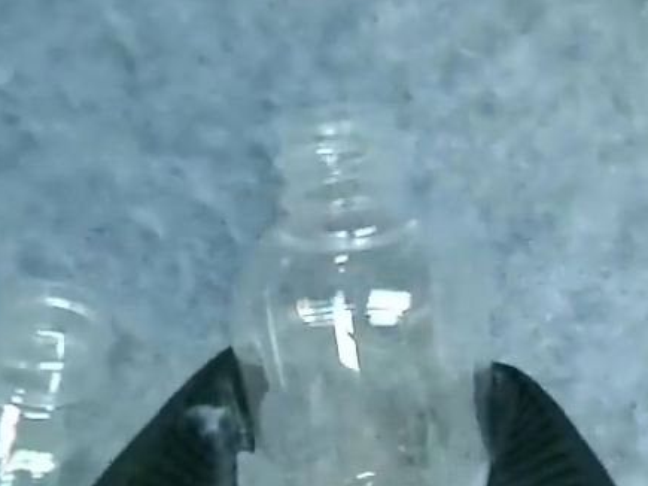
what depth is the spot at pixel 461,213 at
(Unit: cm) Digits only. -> 12.2
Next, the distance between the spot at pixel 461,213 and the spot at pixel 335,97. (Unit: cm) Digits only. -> 3.1
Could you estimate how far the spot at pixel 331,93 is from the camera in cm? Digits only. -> 11.7
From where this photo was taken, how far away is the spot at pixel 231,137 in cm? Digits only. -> 12.1
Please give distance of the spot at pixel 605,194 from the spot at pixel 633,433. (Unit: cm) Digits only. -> 5.3
